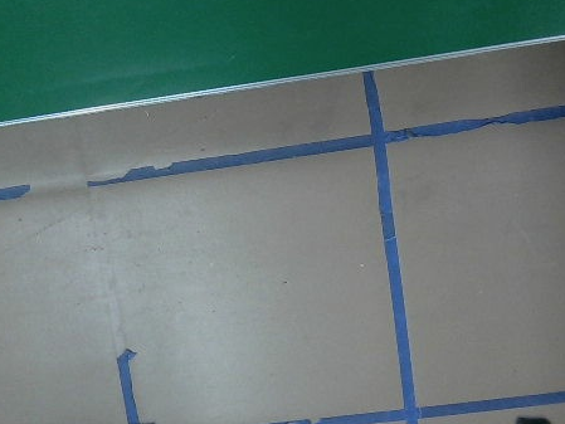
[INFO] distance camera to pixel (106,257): 511 mm
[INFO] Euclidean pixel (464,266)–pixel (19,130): 398 mm
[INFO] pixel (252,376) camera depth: 513 mm
